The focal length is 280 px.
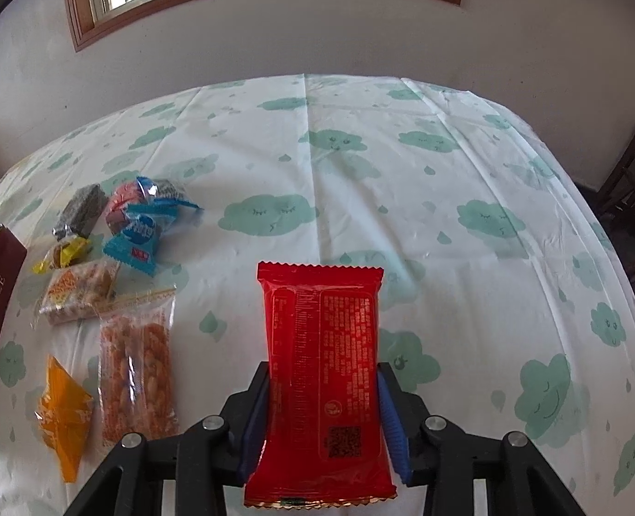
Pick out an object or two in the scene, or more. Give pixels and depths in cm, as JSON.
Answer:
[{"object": "loose snacks", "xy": [112, 274], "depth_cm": 16.5}, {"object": "table", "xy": [421, 195], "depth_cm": 22.3}, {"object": "red snack packet", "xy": [322, 357], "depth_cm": 11.1}]

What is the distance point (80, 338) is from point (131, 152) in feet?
0.820

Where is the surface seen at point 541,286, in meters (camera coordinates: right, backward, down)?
(0.175, -0.171, 0.016)

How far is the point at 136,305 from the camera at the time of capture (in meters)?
0.149

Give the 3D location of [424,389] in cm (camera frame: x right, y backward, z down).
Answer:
(5.7, -13.2, 6.9)

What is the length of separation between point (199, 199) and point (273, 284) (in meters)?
0.134

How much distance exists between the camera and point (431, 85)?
1.393 ft

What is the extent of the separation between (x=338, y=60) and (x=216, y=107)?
2.645 ft

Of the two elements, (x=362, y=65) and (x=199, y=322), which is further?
(x=362, y=65)

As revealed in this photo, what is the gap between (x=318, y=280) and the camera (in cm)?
13.3

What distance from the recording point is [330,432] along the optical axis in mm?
91

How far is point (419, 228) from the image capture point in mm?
200

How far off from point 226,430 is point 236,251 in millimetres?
134

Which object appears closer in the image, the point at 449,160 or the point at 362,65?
the point at 449,160

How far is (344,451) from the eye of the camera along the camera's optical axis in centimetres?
8.7

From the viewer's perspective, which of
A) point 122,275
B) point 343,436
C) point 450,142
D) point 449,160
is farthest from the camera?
point 450,142

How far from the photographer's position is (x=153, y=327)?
0.135 m

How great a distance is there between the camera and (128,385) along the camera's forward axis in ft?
0.368
